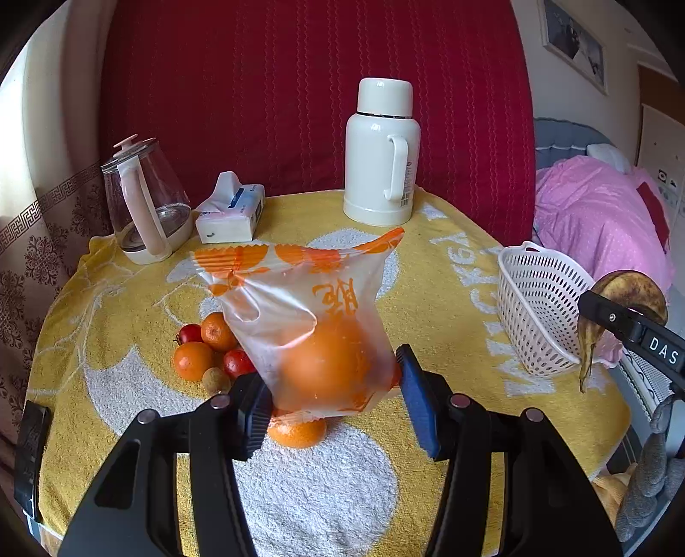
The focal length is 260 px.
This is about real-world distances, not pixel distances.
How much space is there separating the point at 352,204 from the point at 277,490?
16.28 inches

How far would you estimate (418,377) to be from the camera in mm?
91

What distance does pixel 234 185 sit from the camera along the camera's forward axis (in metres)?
0.417

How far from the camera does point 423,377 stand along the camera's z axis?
0.091 m

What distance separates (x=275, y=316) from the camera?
86 mm

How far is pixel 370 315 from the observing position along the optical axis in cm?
9.7

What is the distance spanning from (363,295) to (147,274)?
1.272ft

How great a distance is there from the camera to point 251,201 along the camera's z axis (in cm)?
40.1

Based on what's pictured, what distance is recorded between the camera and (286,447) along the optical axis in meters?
0.176

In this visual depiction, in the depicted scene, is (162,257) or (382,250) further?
(162,257)

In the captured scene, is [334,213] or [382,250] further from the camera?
[334,213]

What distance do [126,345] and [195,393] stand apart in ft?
0.418

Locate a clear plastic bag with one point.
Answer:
[308,326]

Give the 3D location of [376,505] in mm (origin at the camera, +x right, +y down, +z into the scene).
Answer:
(26, 161, 139)

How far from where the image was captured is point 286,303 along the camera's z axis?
8.6cm

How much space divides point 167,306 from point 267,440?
0.212 m

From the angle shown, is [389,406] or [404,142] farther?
[404,142]

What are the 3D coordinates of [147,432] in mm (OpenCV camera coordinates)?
(-58, 45, 54)
